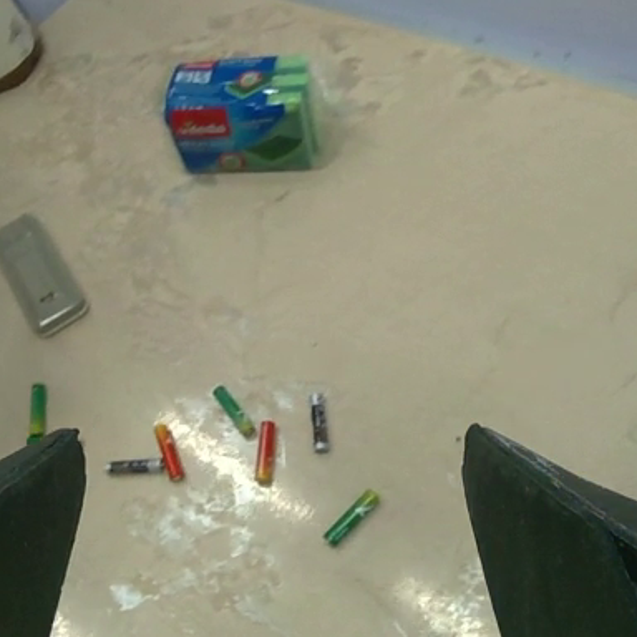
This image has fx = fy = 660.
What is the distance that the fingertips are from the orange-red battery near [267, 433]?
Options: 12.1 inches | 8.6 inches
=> 12.1 inches
